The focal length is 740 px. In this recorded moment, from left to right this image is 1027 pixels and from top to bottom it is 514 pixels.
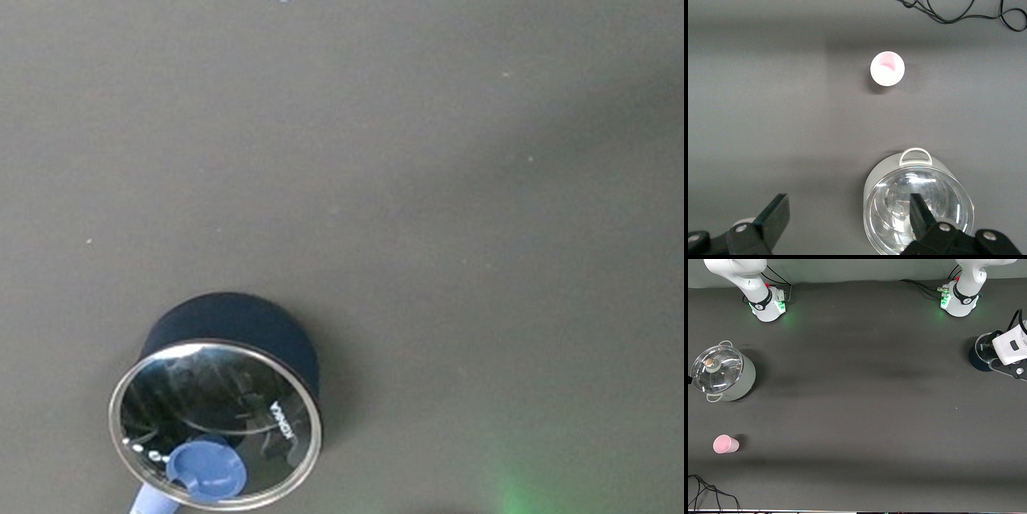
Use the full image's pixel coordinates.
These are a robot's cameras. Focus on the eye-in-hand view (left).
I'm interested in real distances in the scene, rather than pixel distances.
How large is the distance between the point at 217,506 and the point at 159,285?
190 millimetres

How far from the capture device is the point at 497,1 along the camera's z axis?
516 mm

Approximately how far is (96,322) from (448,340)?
30.2 cm

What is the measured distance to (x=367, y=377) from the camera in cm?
65.0

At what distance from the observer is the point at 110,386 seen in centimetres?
65.4

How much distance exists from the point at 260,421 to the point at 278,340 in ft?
0.209

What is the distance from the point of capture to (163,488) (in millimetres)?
586

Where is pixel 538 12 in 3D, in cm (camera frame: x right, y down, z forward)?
(12.6, -15.9, 52.0)

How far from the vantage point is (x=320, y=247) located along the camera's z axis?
594mm

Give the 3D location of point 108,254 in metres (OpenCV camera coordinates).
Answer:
(-0.194, -0.002, 0.596)

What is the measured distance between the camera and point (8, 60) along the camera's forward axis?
52.5 centimetres

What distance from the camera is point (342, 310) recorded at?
0.620 metres

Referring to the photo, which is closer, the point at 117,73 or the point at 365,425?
the point at 117,73

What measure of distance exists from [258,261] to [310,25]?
0.604ft

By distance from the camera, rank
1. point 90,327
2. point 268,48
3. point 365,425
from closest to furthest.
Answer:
point 268,48 < point 90,327 < point 365,425

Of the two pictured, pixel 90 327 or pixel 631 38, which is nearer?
pixel 631 38

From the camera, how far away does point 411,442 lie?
0.682m
